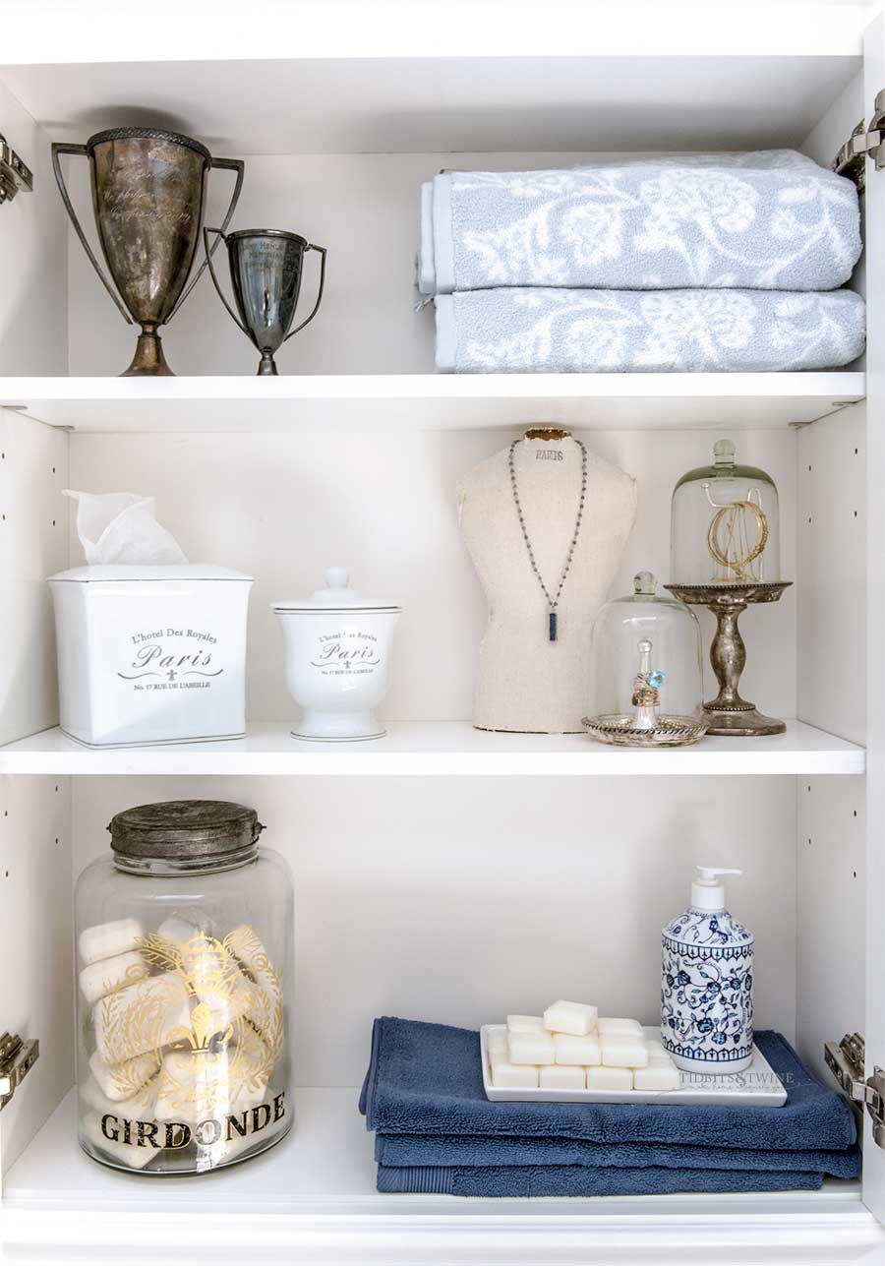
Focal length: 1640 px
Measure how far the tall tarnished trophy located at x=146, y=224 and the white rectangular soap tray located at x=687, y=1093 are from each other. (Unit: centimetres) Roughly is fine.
About 78 centimetres.
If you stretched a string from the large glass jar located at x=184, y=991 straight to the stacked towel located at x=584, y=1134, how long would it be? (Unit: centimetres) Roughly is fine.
About 32 centimetres.
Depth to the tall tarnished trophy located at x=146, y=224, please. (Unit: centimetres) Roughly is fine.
About 125 centimetres.
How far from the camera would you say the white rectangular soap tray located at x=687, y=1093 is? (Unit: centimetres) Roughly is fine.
About 126 centimetres.
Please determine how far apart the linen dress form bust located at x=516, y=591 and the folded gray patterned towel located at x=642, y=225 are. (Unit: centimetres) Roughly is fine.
About 31 centimetres.
